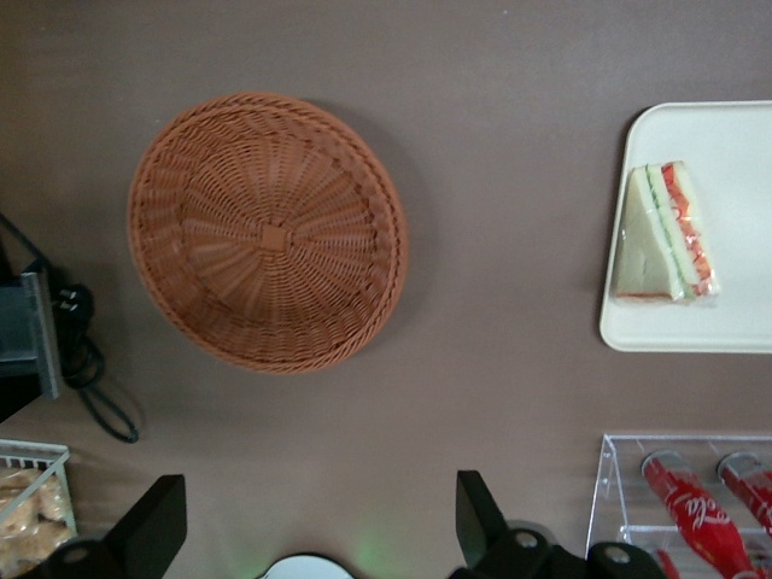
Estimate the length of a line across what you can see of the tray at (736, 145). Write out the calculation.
Actual size ≈ 27.1 cm
Edges: (685, 103), (685, 352)
Apparent size = 352 − 103 = 249 px
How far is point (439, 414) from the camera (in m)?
0.598
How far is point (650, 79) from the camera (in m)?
0.448
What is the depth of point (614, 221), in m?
0.492
